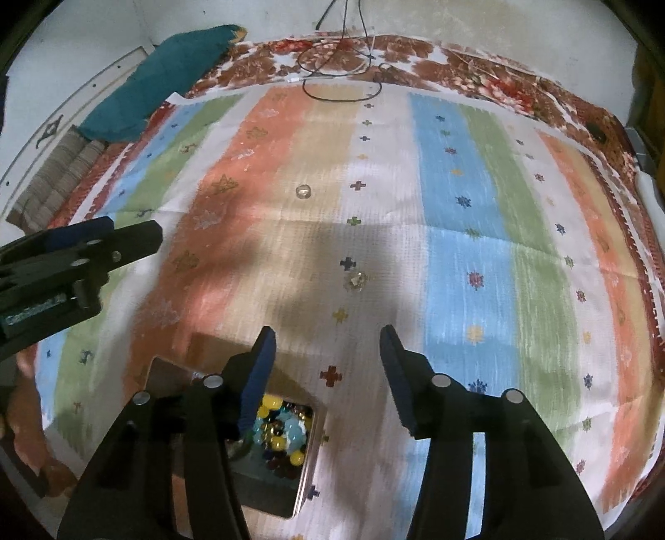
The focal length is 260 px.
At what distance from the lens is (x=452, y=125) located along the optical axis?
386mm

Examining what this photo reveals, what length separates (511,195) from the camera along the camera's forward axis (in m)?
0.30

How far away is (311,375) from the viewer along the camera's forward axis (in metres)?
0.22

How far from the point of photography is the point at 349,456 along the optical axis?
0.18m

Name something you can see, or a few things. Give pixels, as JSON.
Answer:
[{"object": "multicoloured bead bracelet", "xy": [282, 432]}]

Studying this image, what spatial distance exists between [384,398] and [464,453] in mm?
166

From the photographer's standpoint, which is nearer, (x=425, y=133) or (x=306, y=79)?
(x=425, y=133)

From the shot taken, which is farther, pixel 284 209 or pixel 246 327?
pixel 284 209

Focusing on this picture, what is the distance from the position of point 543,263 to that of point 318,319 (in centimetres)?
29.4

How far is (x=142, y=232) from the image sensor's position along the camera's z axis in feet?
0.34

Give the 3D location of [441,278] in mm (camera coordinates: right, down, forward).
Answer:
(113, 7, 247)

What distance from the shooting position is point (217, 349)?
0.23 meters

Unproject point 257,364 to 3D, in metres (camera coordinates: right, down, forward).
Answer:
(-0.029, 0.036, 0.093)

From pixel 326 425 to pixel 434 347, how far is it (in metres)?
0.12

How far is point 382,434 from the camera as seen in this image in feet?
0.60

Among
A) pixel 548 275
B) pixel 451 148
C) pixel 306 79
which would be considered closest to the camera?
pixel 548 275

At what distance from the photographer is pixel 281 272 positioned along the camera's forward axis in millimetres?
265

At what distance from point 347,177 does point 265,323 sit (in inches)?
8.31
